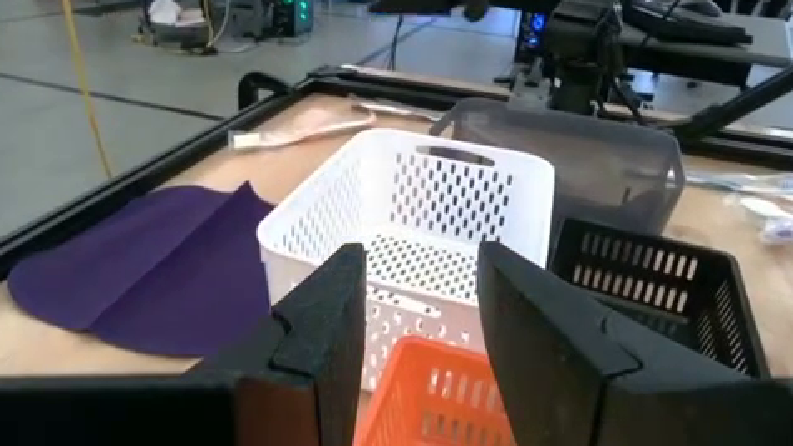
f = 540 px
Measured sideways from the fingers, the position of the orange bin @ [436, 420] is 2.2 centimetres to the right.
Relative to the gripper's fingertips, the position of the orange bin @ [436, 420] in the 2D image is lower.
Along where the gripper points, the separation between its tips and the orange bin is 10.4 centimetres.
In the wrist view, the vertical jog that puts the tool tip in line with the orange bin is 14.7 centimetres down.
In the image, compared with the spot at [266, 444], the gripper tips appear higher.
